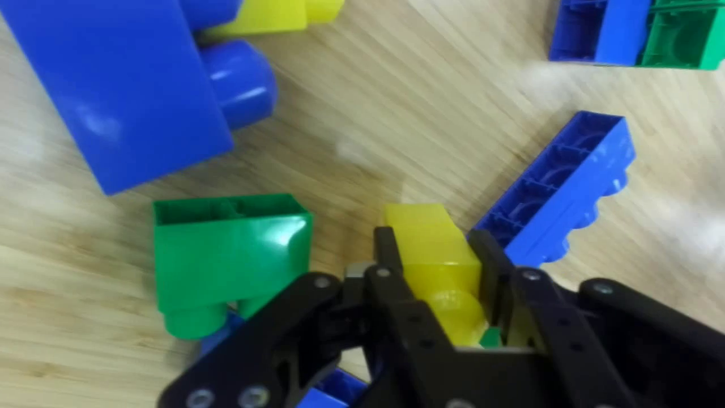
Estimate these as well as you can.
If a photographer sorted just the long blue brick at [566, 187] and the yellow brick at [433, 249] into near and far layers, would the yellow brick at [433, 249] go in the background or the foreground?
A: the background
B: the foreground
B
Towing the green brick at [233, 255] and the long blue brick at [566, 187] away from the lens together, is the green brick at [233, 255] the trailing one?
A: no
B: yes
B
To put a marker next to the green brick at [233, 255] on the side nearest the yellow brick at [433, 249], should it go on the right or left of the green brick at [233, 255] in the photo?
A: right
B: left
A
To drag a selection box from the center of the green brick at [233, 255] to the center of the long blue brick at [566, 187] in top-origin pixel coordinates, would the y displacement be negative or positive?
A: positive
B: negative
B
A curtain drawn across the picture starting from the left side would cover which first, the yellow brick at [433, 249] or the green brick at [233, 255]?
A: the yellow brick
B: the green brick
B
